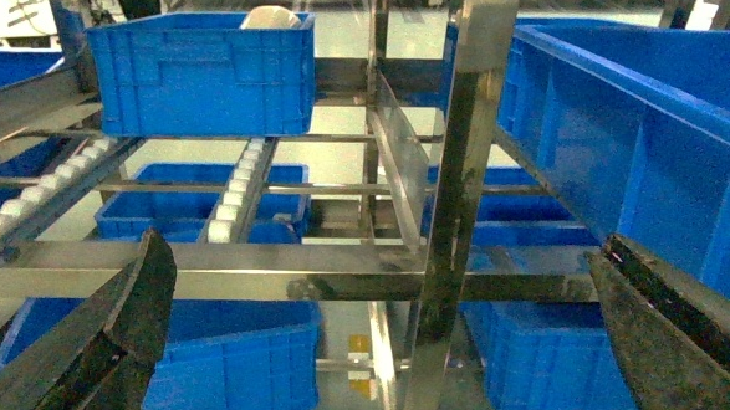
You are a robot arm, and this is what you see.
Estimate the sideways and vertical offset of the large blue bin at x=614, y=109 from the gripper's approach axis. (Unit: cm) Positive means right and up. 23.9, -13.5
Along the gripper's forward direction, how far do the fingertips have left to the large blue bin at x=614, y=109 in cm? 33.6
